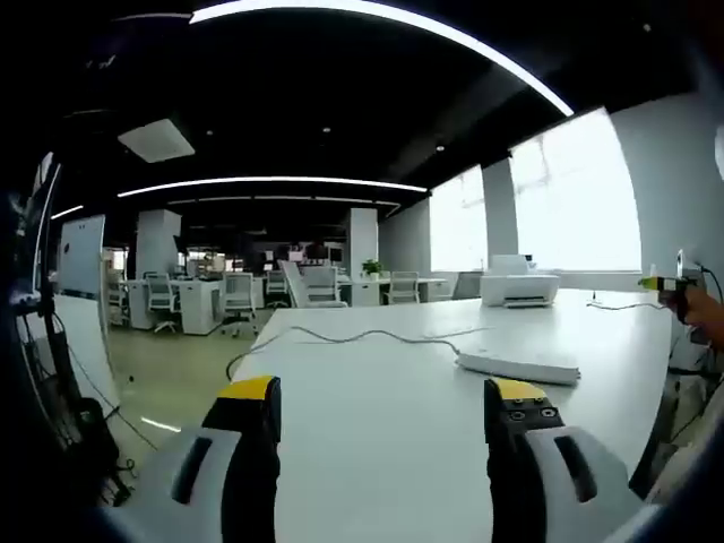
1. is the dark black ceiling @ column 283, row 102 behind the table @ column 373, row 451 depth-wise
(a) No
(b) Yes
(b)
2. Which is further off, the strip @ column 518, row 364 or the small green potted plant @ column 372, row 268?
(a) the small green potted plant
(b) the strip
(a)
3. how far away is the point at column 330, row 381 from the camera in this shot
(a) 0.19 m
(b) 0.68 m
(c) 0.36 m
(c)
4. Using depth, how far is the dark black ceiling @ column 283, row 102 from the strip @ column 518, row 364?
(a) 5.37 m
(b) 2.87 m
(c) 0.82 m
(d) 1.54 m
(b)
